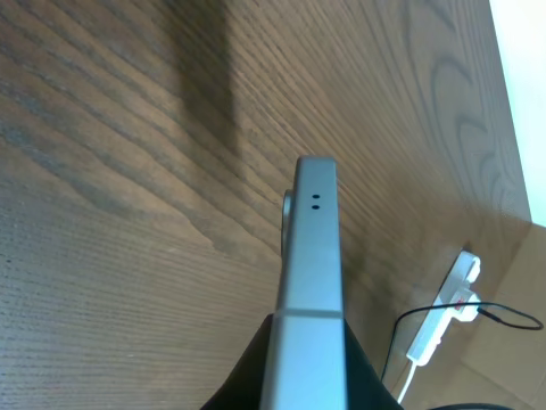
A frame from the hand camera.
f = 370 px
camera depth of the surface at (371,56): 0.284 m
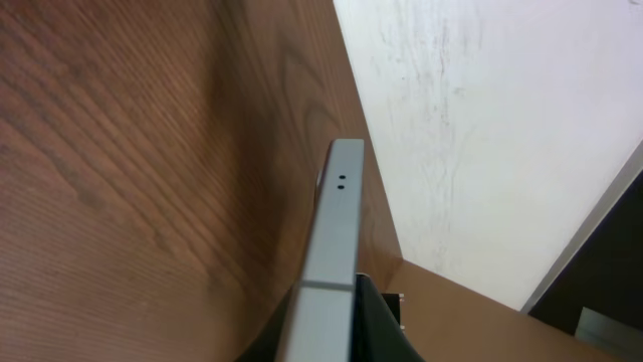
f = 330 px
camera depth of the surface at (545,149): 0.417 m
